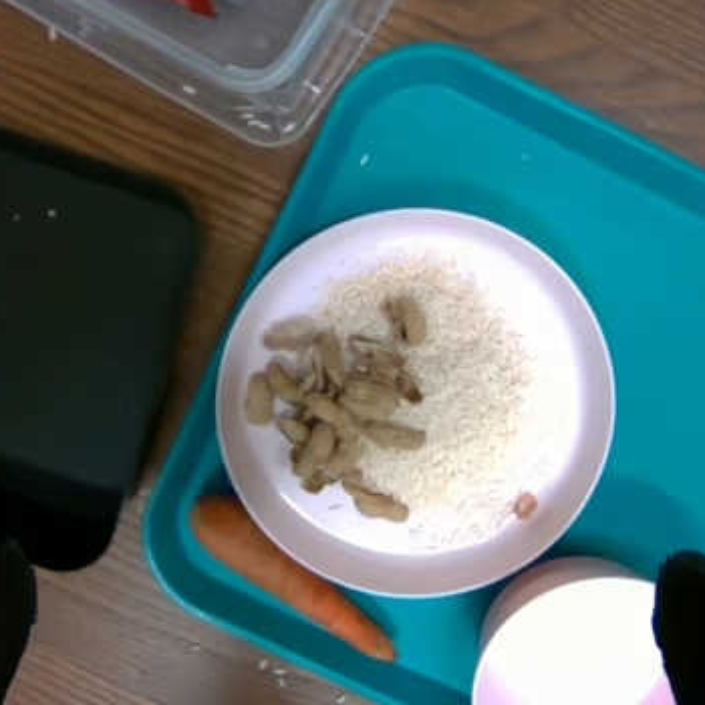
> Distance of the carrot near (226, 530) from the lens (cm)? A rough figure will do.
31
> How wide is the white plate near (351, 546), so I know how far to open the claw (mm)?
187
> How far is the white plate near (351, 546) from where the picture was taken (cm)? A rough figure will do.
33
